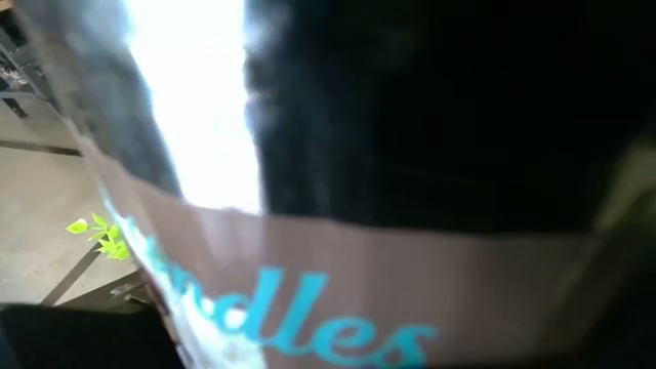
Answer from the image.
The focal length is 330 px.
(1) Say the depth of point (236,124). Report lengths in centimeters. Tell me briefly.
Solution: 4.5 centimeters, roughly.
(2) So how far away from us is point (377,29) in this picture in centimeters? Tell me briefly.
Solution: Close to 3.9 centimeters.
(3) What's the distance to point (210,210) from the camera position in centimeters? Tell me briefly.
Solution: Close to 5.1 centimeters.
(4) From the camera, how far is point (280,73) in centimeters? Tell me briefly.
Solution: That's 4.2 centimeters.
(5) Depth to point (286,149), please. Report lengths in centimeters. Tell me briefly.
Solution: Around 4.5 centimeters.
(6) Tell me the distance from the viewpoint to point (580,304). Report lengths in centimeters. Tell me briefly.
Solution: It's roughly 5.4 centimeters from the lens.
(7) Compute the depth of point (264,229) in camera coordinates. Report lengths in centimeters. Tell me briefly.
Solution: 4.9 centimeters, roughly.
